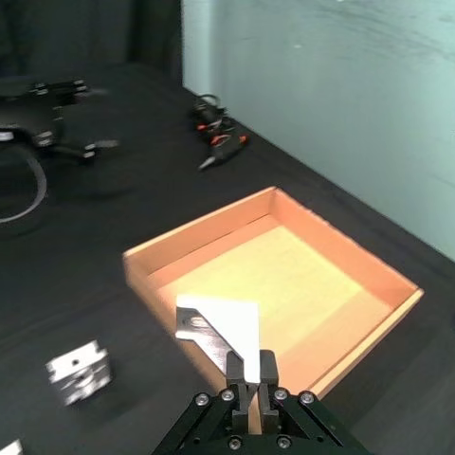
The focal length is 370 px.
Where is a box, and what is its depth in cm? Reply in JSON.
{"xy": [331, 299], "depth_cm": 38.1}
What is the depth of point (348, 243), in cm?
39.4
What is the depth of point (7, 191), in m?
0.458
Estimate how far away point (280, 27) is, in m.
0.868
